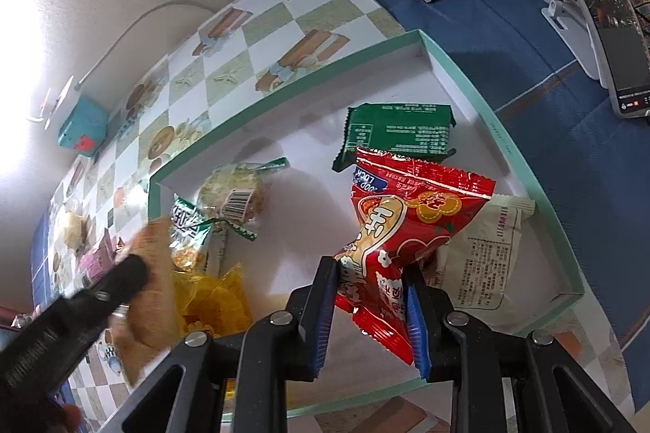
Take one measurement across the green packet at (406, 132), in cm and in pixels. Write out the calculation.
Actual size: about 7.2 cm
Opposite edges: (343, 138), (450, 128)
Apparent size = sqrt((450 - 343)^2 + (138 - 128)^2) = 107 px
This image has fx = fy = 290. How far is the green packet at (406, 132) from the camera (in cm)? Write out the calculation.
Depth = focal length * actual size / apparent size = 290 * 7.2 / 107 = 19.5 cm
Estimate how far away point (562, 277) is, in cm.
14.6
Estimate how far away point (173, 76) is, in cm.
32.5
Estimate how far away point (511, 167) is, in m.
0.17
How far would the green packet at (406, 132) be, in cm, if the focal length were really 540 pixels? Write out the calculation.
Depth = focal length * actual size / apparent size = 540 * 7.2 / 107 = 36.3 cm
